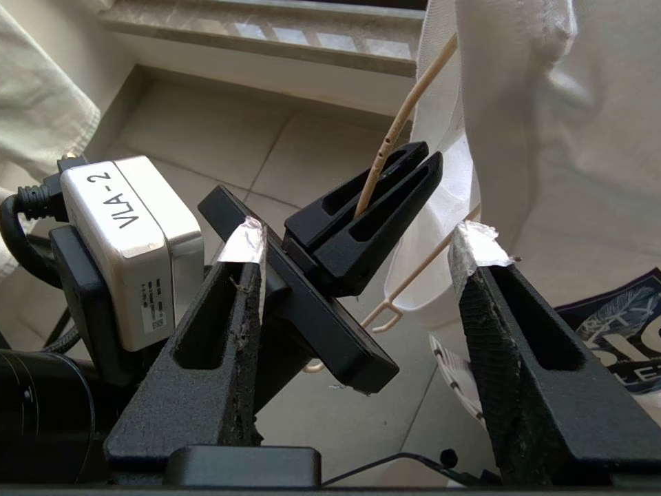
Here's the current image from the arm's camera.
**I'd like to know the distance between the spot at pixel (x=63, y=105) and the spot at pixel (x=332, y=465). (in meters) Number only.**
0.937

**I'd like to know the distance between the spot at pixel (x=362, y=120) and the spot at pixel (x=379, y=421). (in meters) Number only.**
0.672

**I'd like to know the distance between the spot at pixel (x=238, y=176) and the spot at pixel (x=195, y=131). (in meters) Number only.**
0.246

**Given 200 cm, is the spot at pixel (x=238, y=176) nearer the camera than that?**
Yes.

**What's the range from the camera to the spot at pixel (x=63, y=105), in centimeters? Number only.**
94.6

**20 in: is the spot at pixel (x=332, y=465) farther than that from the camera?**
Yes.

